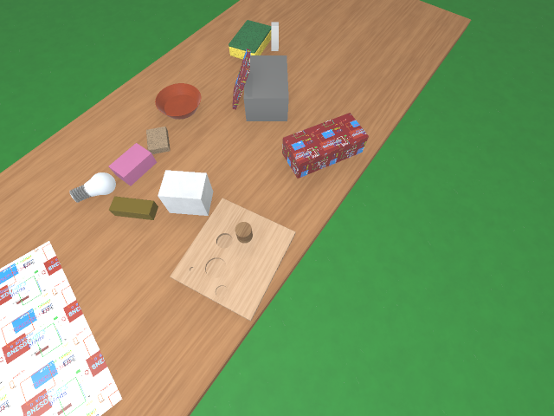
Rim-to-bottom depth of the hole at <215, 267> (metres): 0.005
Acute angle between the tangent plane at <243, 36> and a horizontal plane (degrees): 0
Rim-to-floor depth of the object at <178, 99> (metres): 0.021
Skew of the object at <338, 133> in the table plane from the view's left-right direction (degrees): 26
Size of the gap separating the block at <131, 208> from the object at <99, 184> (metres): 0.020
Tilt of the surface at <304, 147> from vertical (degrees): 90
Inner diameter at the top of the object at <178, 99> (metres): 0.096
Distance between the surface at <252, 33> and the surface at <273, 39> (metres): 0.058
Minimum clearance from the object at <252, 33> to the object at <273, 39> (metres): 0.011
